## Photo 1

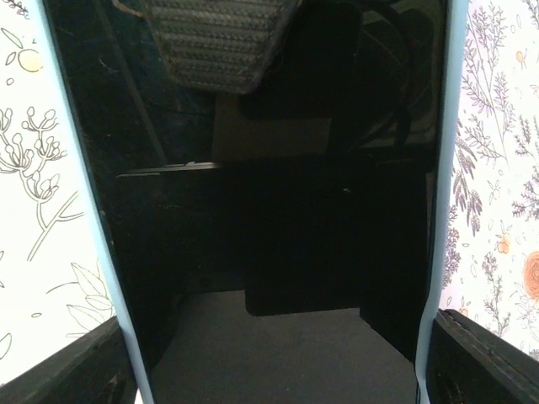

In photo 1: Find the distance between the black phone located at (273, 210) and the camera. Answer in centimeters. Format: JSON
{"value_cm": 9.0}
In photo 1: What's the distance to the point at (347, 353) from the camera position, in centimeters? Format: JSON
{"value_cm": 10.2}
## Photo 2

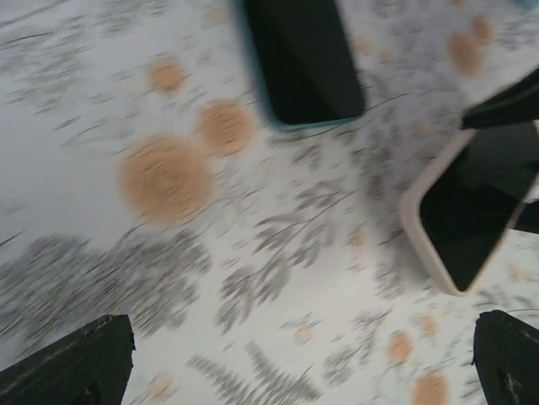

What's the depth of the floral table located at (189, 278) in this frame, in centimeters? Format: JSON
{"value_cm": 17.4}
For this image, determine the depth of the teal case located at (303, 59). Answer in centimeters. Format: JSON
{"value_cm": 21.3}
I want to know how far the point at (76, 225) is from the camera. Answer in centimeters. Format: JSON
{"value_cm": 16.0}
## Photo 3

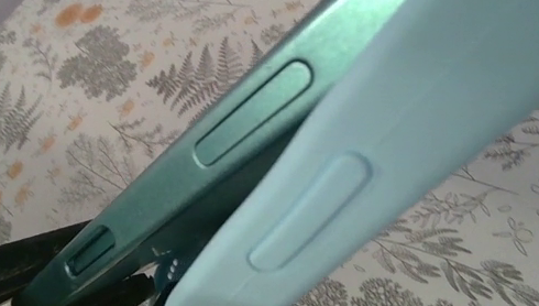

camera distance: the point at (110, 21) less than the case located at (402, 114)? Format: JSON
{"value": false}
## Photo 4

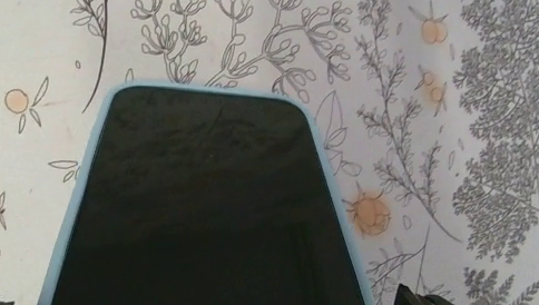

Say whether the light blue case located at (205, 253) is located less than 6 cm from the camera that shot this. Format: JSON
{"value": false}
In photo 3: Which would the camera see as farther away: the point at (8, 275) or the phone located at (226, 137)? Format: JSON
{"value": "point at (8, 275)"}
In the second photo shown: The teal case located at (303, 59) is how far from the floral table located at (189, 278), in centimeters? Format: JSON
{"value_cm": 13.9}
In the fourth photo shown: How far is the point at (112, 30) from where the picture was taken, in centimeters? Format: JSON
{"value_cm": 17.6}
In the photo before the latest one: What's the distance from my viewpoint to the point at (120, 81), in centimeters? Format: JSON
{"value_cm": 46.5}
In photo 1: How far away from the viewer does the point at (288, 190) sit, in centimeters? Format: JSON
{"value_cm": 8.8}
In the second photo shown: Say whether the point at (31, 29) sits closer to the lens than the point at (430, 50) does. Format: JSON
{"value": true}
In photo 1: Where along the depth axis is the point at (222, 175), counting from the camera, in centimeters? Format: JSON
{"value_cm": 8.6}
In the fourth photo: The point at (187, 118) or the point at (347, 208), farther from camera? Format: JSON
{"value": "point at (347, 208)"}
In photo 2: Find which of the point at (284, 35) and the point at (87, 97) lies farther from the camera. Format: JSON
{"value": "point at (284, 35)"}
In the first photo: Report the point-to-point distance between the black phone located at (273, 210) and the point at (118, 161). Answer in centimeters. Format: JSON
{"value_cm": 3.8}
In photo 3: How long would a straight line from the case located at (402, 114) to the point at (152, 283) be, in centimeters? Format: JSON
{"value_cm": 7.7}
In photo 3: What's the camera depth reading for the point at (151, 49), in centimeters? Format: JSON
{"value_cm": 47.2}
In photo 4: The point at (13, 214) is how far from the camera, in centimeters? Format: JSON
{"value_cm": 16.2}
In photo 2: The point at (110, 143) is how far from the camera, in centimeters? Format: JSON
{"value_cm": 17.0}
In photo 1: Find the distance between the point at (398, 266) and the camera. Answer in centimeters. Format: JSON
{"value_cm": 9.2}
